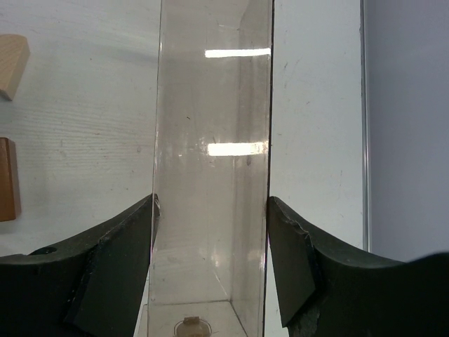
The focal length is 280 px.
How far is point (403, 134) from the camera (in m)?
0.454
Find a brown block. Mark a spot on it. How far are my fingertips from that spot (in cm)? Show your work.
Where the fingertips would meet: at (213, 203), depth ~ 14.9 cm
Brown block: at (10, 196), depth ~ 19.5 cm
Forward = object depth - fingertip depth = 19.5 - 14.9 = 4.6 cm
Right of the fingertips ~ -14.8 cm
Down from the fingertips ~ 0.1 cm
Distance = sqrt(forward**2 + right**2 + down**2) = sqrt(4.6**2 + (-14.8)**2 + 0.1**2) = 15.5 cm
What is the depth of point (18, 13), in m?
0.223
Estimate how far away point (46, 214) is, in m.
0.232
